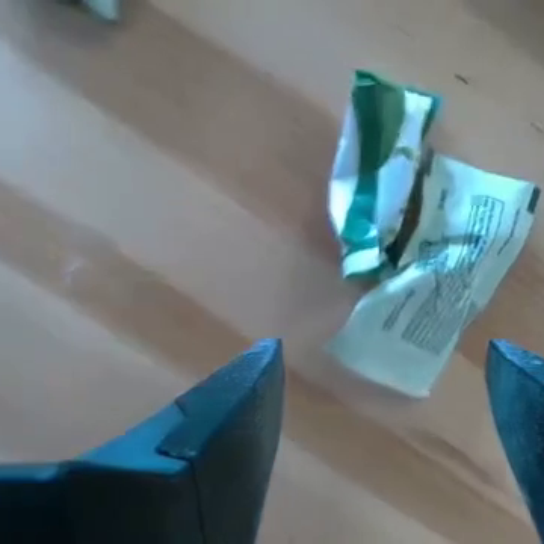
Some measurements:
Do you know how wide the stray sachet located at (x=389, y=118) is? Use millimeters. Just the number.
19

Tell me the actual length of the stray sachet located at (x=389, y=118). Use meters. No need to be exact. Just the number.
0.04

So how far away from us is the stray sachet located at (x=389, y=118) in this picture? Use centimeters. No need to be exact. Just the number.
11

